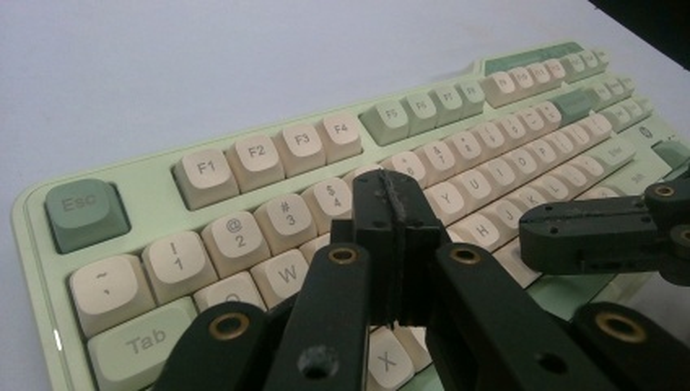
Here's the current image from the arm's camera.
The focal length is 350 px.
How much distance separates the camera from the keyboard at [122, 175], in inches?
From the lens, the keyboard at [122, 175] is about 4.8 in away.
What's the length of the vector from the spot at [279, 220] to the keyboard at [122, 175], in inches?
The real-world distance between the spot at [279, 220] and the keyboard at [122, 175] is approximately 2.2 in.
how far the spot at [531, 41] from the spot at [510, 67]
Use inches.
The distance separating the spot at [531, 41] and the spot at [510, 67] is roughly 5.6 in.
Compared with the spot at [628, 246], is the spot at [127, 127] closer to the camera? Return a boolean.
False
